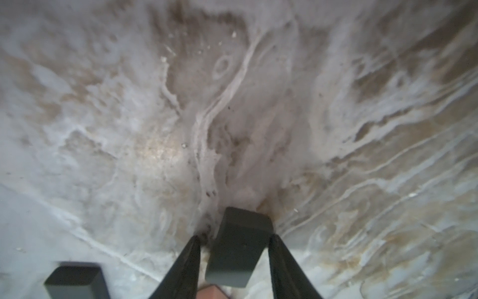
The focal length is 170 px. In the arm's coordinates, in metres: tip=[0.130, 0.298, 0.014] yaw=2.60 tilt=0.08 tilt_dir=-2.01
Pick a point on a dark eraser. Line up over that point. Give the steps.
Dark eraser: pixel (238, 258)
Where the gripper would land: (236, 244)
Error right in the picture ≈ 0.001 m
Error up in the picture ≈ 0.001 m
Picture right, in the arm's axes = (cos(yaw), sin(yaw)) = (cos(2.60), sin(2.60)) = (-0.857, 0.516)
Picture up, in the arm's axes = (-sin(yaw), cos(yaw)) = (-0.516, -0.857)
Move = error right × picture right + error up × picture up = 0.001 × (-0.857, 0.516) + 0.001 × (-0.516, -0.857) = (-0.001, 0.000) m
Goal = tip + move = (0.130, 0.298) + (-0.001, 0.000) = (0.129, 0.298) m
Distance to move = √((-0.001)² + 0.000²) = 0.001 m
Already lined up (within 0.02 m)? 0.001 < 0.02, so yes
